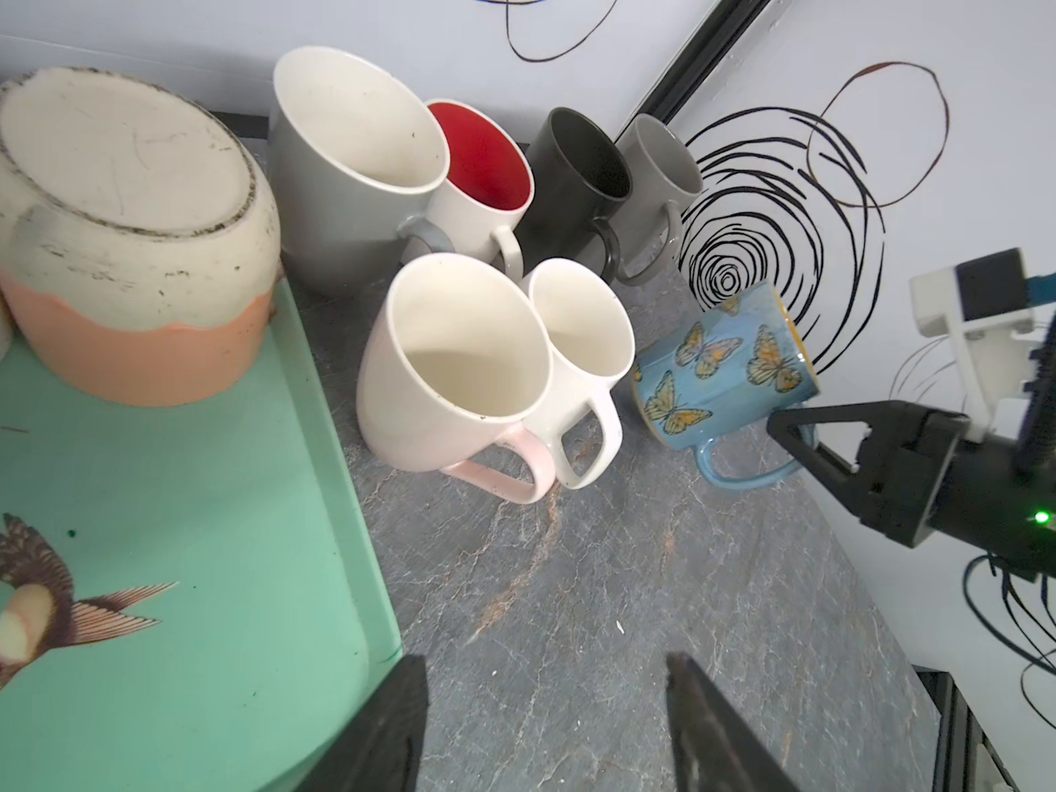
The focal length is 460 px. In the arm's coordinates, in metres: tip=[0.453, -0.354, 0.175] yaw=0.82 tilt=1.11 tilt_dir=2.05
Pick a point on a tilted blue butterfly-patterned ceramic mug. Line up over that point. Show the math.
Tilted blue butterfly-patterned ceramic mug: at (718, 372)
Spot straight below the gripper: (356, 689)
Offset right in the image ≈ 0.179 m
Offset up in the image ≈ 0.176 m
Image right, in the arm's axes = (cos(yaw), sin(yaw)) = (cos(0.82), sin(0.82)) = (0.682, 0.731)
Image up, in the arm's axes = (-sin(yaw), cos(yaw)) = (-0.731, 0.682)
Move = offset right × image right + offset up × image up = 0.179 × (0.682, 0.731) + 0.176 × (-0.731, 0.682) = (-0.007, 0.251) m
Goal = tip + move = (0.453, -0.354) + (-0.007, 0.251) = (0.446, -0.103) m
Length of the move = √((-0.007)² + 0.251²) = 0.251 m
Lined up before moving (within 0.02 m)? 0.251 ≥ 0.02, so no
